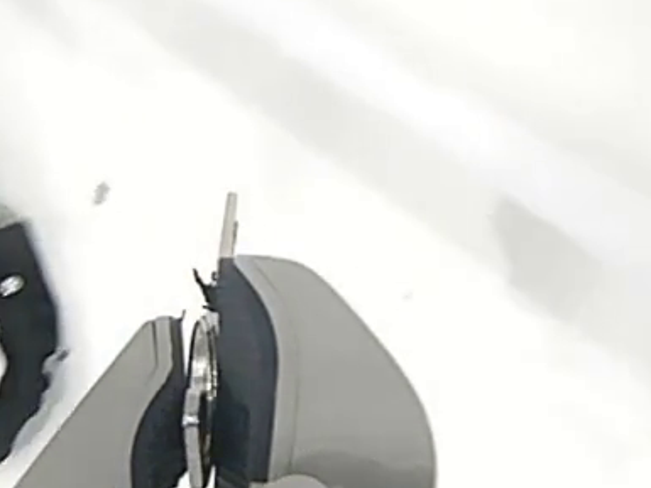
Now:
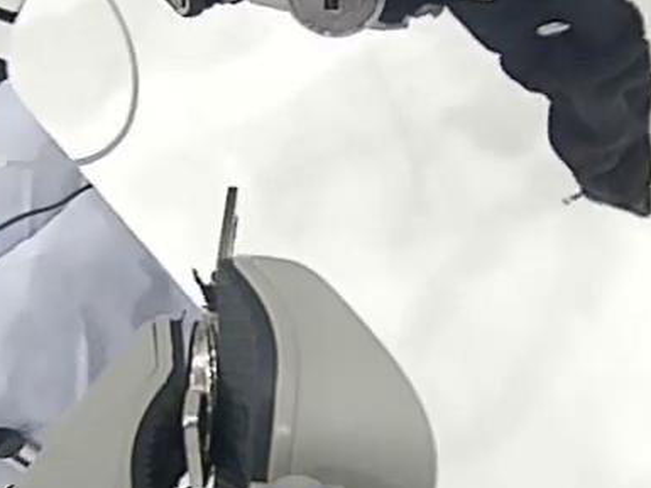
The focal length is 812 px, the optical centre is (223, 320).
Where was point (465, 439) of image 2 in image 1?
out of view
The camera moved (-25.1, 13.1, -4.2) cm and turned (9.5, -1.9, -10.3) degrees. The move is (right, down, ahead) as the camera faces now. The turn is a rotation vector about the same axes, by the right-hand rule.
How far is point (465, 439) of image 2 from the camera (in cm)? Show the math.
Same point in image 1: out of view, so can't triangulate
Depth ≈ 45.0 cm
